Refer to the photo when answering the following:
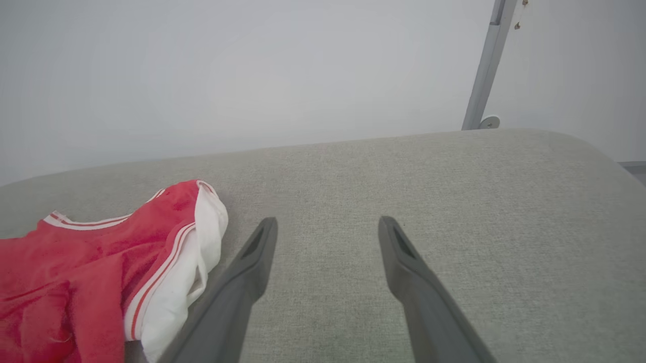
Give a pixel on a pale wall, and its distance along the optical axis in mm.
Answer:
[252,76], 463 mm

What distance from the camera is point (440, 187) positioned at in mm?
275

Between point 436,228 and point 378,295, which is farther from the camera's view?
point 436,228

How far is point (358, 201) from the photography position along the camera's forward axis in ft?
0.888

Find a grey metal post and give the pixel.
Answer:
(485, 65)

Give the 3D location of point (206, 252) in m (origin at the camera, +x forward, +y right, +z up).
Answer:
(0.214, -0.100, -0.062)

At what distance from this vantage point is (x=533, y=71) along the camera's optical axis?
505 millimetres

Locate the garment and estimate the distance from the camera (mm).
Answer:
(101,271), 201 mm

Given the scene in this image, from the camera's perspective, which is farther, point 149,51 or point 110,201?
point 149,51

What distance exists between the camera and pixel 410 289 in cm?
7.7

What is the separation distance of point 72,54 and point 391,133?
63.4 centimetres

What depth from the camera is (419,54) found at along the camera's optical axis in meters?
0.433

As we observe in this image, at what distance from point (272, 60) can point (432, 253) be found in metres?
0.403

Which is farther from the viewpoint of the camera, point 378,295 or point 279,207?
point 279,207

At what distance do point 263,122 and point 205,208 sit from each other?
33.3 centimetres

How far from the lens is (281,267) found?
8.89 inches

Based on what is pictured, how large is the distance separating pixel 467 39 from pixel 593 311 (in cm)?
41.5

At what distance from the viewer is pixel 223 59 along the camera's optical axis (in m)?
0.443

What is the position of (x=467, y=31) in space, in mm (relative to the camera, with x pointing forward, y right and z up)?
(405, 238, 246)

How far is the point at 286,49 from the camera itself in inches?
16.96
